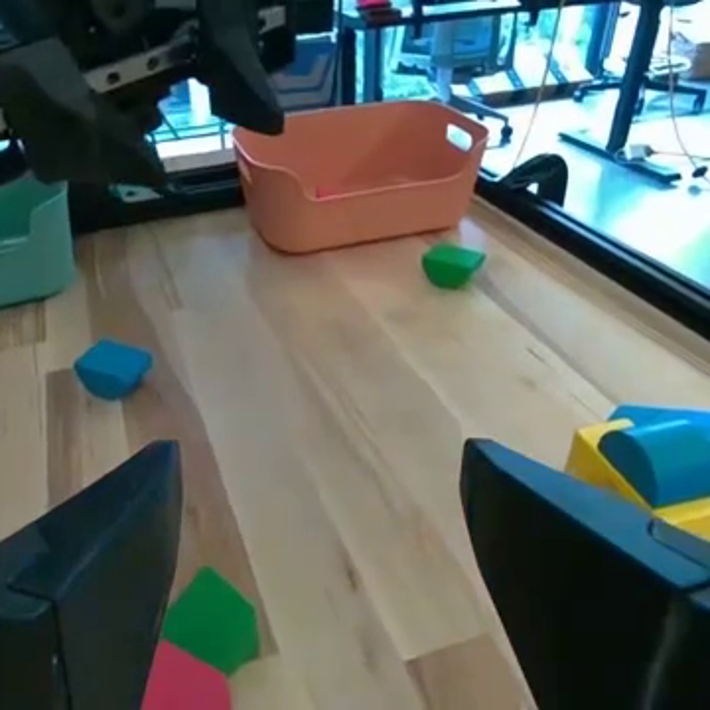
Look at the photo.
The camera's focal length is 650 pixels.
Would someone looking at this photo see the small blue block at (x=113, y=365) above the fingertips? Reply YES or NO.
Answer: YES.
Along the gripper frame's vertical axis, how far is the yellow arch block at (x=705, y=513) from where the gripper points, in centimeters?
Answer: It's 9.4 centimeters down.
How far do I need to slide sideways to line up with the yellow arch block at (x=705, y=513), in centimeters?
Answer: Estimate: 16.5 centimeters to the right.
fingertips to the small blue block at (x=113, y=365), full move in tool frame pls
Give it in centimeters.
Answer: Move 10.4 centimeters to the left, 8.4 centimeters down and 25.9 centimeters forward.
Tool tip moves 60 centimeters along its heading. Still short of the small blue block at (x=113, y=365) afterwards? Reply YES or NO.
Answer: NO
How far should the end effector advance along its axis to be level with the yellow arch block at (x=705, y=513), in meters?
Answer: 0.123 meters or so.
